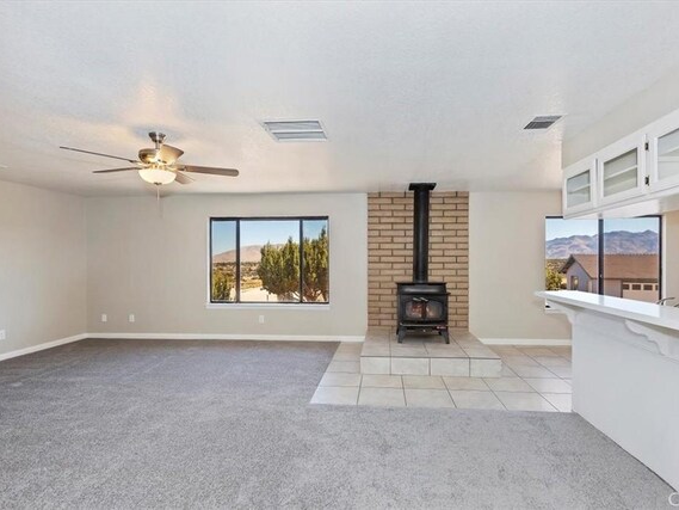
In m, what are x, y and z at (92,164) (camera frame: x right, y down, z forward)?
(-2.61, -0.96, 3.89)

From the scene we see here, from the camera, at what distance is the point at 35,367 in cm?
443

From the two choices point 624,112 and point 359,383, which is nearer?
point 624,112

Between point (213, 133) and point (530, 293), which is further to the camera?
point (530, 293)

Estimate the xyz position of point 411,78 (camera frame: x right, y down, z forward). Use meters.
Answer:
(0.40, -0.97, 1.94)

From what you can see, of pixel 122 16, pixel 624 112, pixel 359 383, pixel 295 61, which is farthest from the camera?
pixel 359 383

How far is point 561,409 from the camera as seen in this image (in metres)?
3.05

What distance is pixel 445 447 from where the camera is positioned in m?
2.47

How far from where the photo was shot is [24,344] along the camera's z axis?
16.5ft

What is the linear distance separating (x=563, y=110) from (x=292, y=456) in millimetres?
2955

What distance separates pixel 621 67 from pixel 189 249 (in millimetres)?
5692

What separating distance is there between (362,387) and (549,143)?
2894 mm

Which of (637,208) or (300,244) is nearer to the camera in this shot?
(637,208)

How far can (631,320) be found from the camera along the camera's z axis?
6.84ft

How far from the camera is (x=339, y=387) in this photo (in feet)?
11.9

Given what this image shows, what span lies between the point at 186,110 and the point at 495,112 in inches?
82.9

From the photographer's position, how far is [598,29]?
4.89ft

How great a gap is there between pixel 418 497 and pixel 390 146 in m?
2.62

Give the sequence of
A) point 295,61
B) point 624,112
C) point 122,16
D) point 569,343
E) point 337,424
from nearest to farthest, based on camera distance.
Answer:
point 122,16 < point 295,61 < point 624,112 < point 337,424 < point 569,343

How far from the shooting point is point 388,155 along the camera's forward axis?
3471 millimetres

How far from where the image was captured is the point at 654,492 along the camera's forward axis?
195cm

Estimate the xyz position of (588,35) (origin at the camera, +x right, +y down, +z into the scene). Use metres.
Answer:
(1.11, -0.98, 1.53)

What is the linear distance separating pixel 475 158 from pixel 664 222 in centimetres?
329
